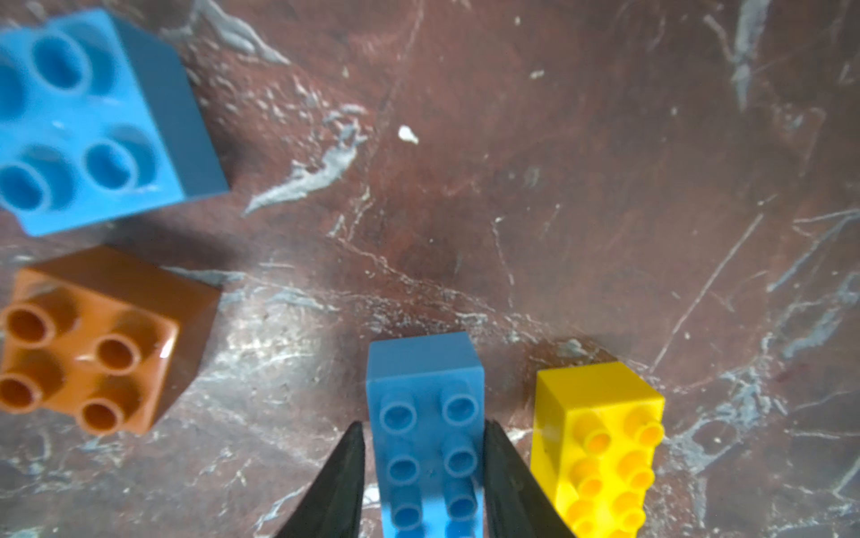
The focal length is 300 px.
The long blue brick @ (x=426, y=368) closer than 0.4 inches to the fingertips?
no
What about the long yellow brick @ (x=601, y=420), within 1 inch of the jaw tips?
no
